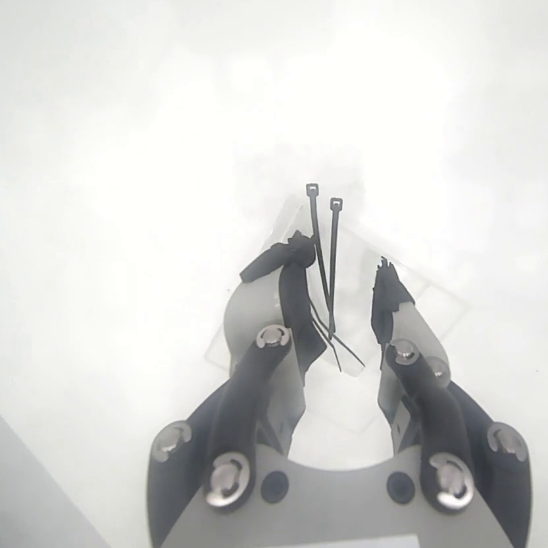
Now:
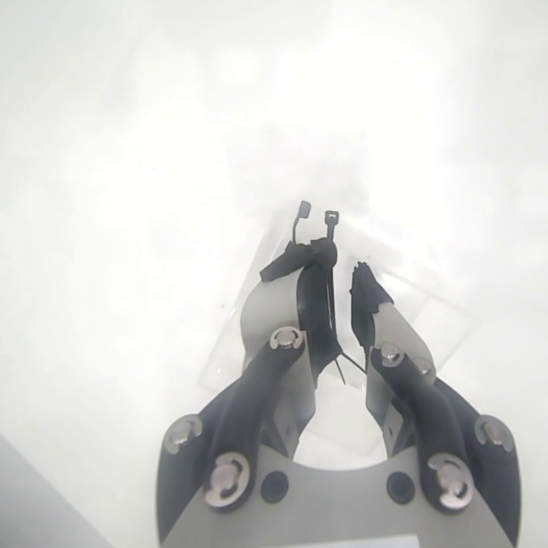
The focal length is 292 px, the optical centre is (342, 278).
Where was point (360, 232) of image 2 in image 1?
[363, 224]
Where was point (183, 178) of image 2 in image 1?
[200, 166]
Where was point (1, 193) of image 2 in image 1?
[25, 171]
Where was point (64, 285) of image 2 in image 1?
[76, 263]
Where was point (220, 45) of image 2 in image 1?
[244, 46]
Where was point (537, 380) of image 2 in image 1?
[522, 374]
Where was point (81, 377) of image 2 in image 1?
[84, 355]
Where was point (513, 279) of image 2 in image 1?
[502, 276]
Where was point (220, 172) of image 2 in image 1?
[236, 162]
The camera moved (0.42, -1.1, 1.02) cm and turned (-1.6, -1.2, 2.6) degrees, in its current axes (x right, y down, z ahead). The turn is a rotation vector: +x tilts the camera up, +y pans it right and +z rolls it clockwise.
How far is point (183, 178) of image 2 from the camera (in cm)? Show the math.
Same point in image 1: (200, 166)
Lens distortion: small
Without the rotation = (200, 166) rotated by (1.6, 1.2, -2.6) degrees = (201, 164)
Parallax in x = 201 − 183 = 18 px
Pixels from centre = 201 − 342 = -141 px
Depth = (focal length × move right − pixels from centre × move ahead) / parallax = (292 × 0.42 − (-141) × 1.02) / 18 = (122.64 − (-143.82)) / 18 = 266.46 / 18 = 14.8 cm
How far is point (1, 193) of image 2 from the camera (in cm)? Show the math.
Same point in image 1: (25, 171)
Lens distortion: small
Without the rotation = (25, 171) rotated by (1.6, 1.2, -2.6) degrees = (30, 178)
Parallax in x = 30 − 1 = 29 px
Pixels from centre = 30 − 342 = -312 px
Depth = (focal length × move right − pixels from centre × move ahead) / parallax = (292 × 0.42 − (-312) × 1.02) / 29 = (122.64 − (-318.24)) / 29 = 440.88 / 29 = 15.2 cm
